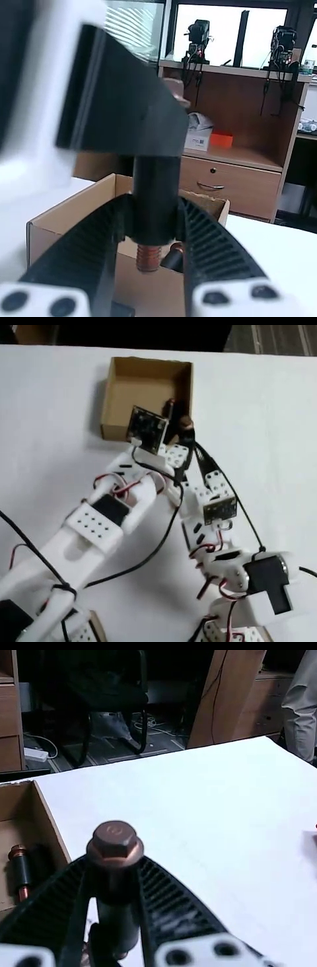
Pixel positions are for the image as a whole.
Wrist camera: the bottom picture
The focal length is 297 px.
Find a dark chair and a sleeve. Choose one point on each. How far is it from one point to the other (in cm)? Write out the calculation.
Dark chair: pixel (109, 697), depth ≈ 160.4 cm
Sleeve: pixel (20, 872), depth ≈ 28.0 cm
Difference across the image ≈ 65.8 cm
Depth difference = 160.4 - 28.0 = 132.4 cm
Total distance = √(difference across the image² + depth difference²) = √(65.8² + 132.4²) = 147.8 cm
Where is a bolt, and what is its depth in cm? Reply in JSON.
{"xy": [114, 843], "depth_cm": 11.1}
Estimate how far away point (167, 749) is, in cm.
196.8
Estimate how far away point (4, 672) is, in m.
1.000
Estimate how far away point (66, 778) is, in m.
0.436
